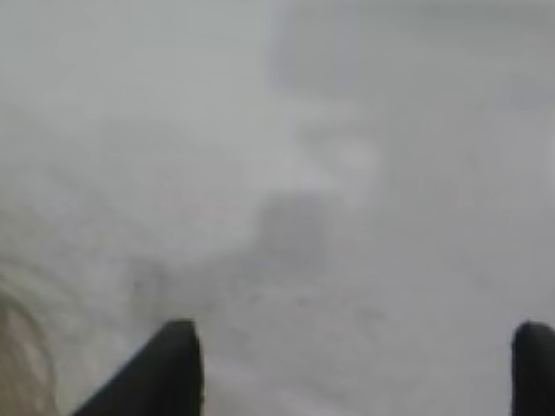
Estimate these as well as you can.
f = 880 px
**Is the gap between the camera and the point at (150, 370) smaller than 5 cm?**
No

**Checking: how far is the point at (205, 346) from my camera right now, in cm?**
24.1 cm

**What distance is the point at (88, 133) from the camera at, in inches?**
9.6 in

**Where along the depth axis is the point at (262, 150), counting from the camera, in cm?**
23.6 cm

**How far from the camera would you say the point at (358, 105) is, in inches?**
9.1 in

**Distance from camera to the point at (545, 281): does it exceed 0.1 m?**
Yes

